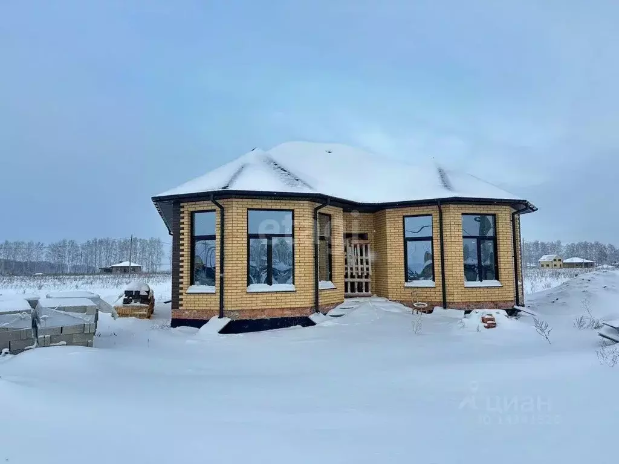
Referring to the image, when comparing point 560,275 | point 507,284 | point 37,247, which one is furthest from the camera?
point 37,247

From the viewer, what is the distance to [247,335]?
8289 millimetres

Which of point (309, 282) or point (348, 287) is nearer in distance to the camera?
point (309, 282)

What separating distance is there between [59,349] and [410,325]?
22.9 feet

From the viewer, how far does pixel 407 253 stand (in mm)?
10883

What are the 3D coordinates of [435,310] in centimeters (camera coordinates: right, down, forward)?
(355, 222, 1023)

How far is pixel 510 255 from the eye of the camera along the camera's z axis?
424 inches

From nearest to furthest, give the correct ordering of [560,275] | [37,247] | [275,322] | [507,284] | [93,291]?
1. [275,322]
2. [507,284]
3. [93,291]
4. [560,275]
5. [37,247]

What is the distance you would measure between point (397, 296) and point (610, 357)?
19.8 feet

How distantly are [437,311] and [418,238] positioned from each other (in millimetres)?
2162

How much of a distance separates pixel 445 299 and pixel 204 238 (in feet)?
22.6

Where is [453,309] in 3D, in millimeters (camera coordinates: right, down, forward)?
(4043, 2178, 10172)

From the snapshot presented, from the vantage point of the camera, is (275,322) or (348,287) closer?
(275,322)

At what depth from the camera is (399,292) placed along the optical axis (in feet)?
35.4

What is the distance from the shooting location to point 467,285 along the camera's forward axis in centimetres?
1041

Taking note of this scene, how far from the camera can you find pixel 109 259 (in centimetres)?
7569

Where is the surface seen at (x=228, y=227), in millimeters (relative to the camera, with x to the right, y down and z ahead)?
(-2013, -113, 9047)

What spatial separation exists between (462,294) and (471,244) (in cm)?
151

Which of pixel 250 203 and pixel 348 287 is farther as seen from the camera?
pixel 348 287

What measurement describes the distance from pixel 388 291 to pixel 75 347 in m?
7.98

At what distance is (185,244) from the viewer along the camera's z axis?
30.8ft

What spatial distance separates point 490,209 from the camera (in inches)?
423

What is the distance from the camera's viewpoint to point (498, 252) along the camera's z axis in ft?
35.1
